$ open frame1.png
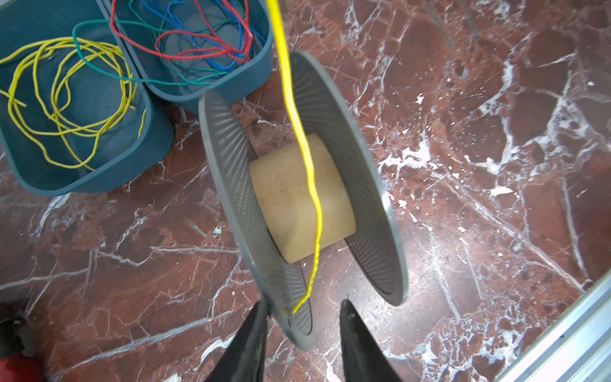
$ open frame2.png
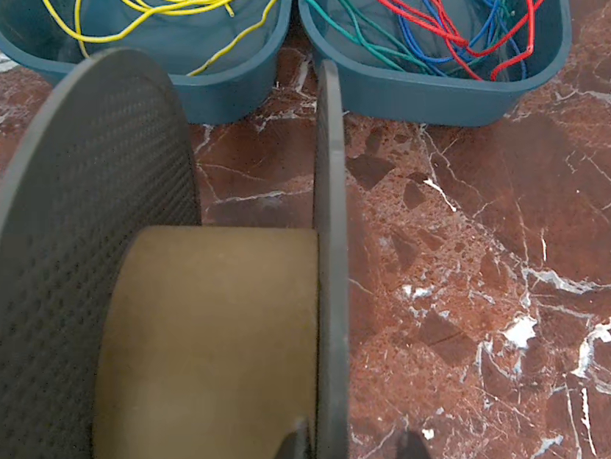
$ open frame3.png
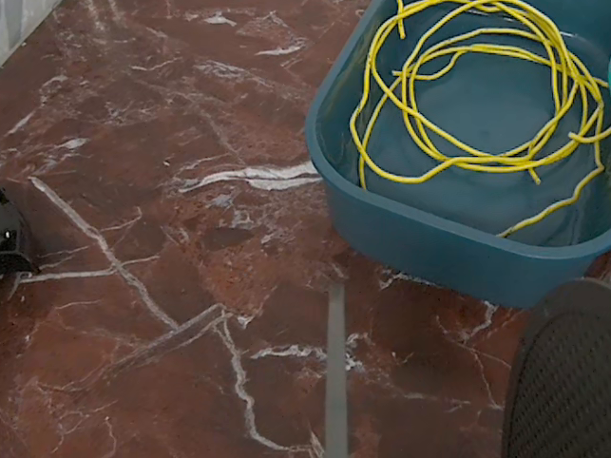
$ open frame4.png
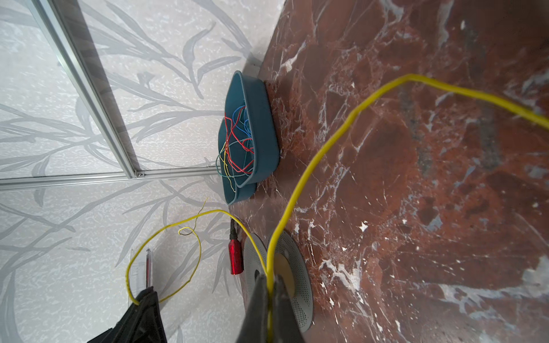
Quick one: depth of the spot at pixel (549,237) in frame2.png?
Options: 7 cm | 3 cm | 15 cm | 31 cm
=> 31 cm
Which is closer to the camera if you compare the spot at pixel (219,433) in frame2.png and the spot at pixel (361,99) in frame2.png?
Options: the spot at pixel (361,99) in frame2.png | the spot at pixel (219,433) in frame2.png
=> the spot at pixel (219,433) in frame2.png
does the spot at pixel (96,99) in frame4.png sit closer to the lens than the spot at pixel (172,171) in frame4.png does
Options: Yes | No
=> Yes
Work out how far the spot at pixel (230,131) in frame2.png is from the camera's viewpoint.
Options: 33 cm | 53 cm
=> 33 cm
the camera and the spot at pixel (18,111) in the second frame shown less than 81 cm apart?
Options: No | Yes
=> Yes
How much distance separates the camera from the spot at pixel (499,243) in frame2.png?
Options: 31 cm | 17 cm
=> 31 cm
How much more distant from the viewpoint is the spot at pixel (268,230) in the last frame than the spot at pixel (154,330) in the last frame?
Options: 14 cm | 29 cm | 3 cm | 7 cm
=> 29 cm
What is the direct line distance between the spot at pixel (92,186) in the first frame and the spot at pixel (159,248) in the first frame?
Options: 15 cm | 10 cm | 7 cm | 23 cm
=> 10 cm
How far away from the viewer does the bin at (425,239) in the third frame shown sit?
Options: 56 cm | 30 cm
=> 30 cm
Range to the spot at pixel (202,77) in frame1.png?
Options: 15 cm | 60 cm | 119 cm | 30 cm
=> 30 cm
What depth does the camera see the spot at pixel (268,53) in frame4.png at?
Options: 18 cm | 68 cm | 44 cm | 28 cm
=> 44 cm
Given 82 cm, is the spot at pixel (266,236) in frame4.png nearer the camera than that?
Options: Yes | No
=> Yes
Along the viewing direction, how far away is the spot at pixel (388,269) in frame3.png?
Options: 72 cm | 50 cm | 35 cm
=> 35 cm
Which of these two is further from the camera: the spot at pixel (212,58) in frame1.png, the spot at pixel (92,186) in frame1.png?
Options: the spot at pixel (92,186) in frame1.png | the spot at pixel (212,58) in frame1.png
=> the spot at pixel (212,58) in frame1.png
